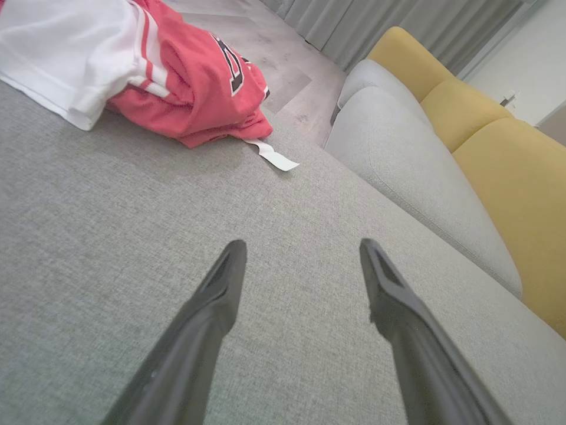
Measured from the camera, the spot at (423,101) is 8.0 ft away.
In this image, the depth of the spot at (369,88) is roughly 4.7 ft.
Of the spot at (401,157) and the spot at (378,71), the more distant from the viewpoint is the spot at (378,71).
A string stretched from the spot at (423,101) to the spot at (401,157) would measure 6.9 ft.
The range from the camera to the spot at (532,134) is 3.7 ft.
